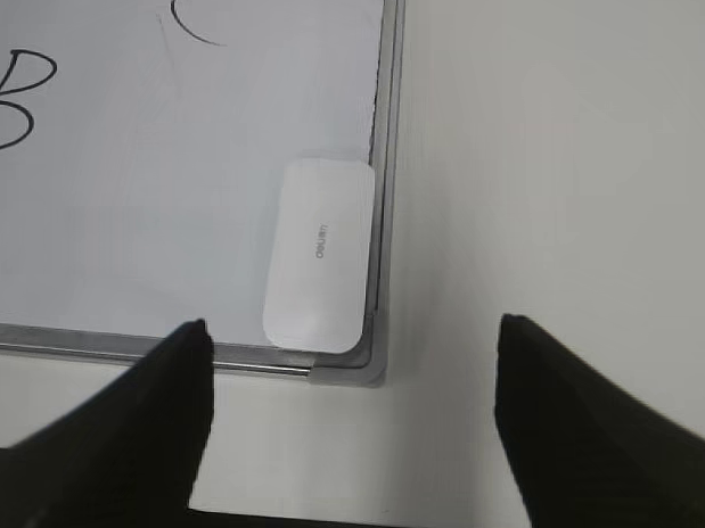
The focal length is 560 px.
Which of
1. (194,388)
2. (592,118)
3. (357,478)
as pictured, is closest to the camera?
(194,388)

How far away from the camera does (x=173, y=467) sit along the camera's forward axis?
0.324 ft

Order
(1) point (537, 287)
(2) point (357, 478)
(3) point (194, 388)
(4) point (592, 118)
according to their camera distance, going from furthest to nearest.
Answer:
(4) point (592, 118) → (1) point (537, 287) → (2) point (357, 478) → (3) point (194, 388)

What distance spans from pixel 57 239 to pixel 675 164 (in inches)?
17.14

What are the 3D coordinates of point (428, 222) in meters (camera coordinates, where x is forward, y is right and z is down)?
(0.388, 0.053, -0.029)

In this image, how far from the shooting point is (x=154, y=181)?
0.39 m

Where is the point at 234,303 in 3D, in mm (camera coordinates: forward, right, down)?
(361, -76, 25)

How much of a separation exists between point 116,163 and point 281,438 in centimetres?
22.3

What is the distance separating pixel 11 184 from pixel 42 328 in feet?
0.36

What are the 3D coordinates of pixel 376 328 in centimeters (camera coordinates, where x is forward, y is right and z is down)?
(35.1, 1.5, 4.0)

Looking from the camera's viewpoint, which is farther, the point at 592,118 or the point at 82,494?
the point at 592,118

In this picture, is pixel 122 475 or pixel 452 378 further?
pixel 452 378

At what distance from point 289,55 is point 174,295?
20.5 cm

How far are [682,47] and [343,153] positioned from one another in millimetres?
289

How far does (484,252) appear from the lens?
1.248 ft

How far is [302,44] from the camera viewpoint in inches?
17.07

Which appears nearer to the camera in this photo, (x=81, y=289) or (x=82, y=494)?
(x=82, y=494)

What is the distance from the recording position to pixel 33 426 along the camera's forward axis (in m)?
0.34

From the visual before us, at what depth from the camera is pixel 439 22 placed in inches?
17.69

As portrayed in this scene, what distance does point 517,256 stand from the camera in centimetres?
37.9

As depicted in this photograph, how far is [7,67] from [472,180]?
0.36 metres

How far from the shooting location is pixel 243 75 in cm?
42.3

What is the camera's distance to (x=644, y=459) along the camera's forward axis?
71 millimetres
